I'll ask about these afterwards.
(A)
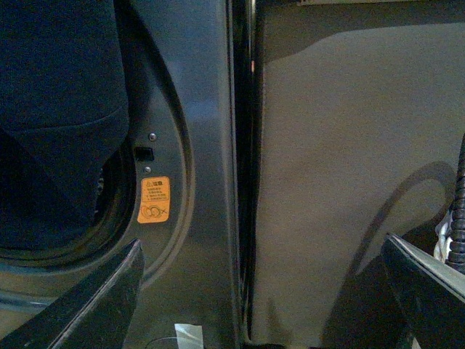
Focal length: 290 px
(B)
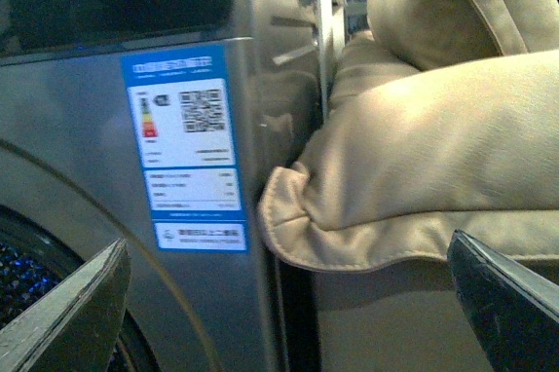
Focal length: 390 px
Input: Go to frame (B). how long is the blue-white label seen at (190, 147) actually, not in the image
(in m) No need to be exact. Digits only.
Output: 0.13
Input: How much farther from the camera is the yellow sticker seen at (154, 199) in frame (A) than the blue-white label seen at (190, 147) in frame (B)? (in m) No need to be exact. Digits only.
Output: 0.08
